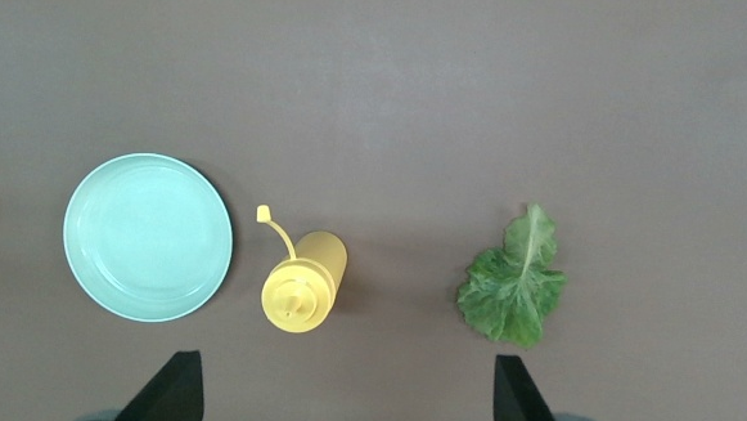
Q: Longest side of the lettuce — how long?
a. 0.333 m
b. 0.678 m
c. 0.080 m
d. 0.163 m
A: d.
Q: width check, the lettuce vs 0.06 m: is it wider
a. No
b. Yes
A: b.
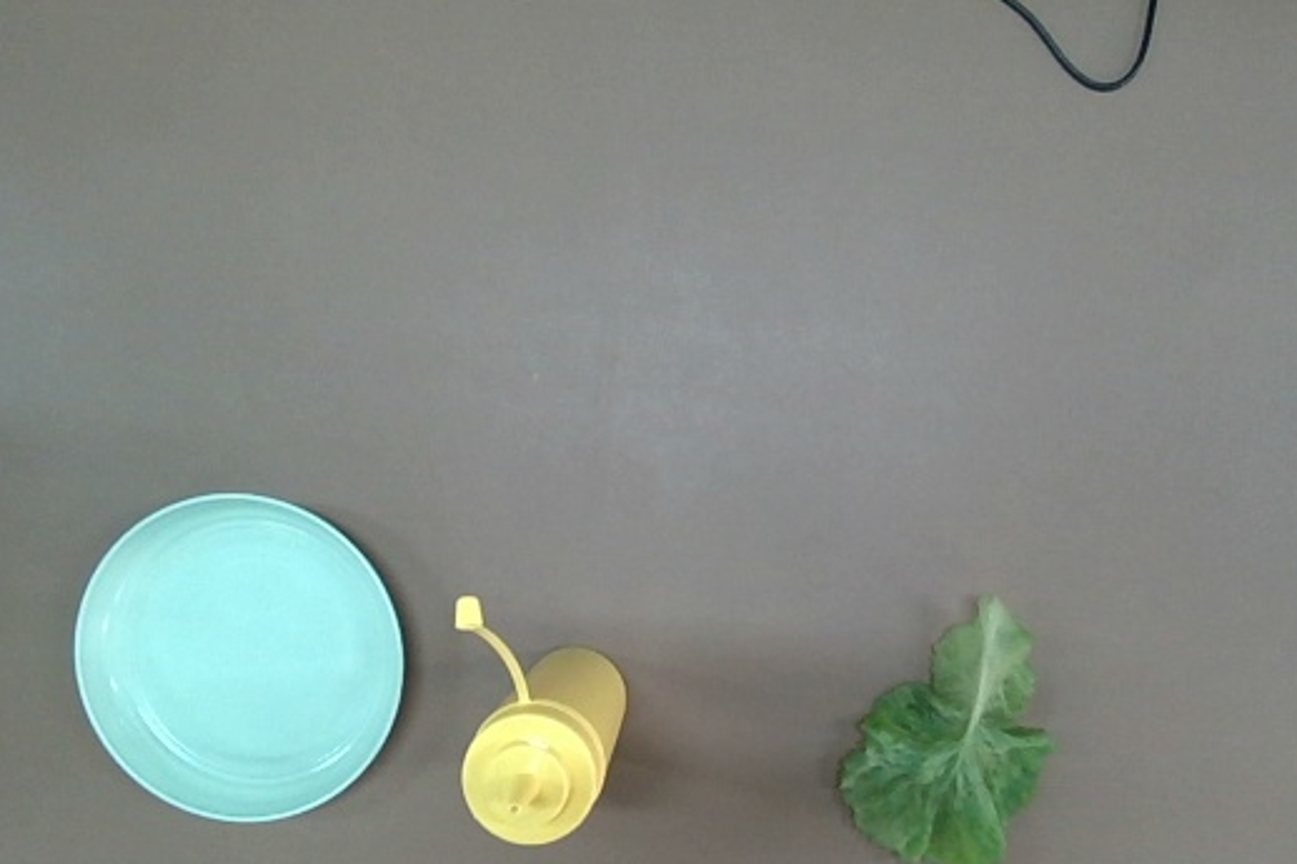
Q: Longest side of the leaf — how long?
a. 0.306 m
b. 0.160 m
A: b.
Q: width check, the leaf vs 0.3 m: is it wider
a. No
b. Yes
A: a.
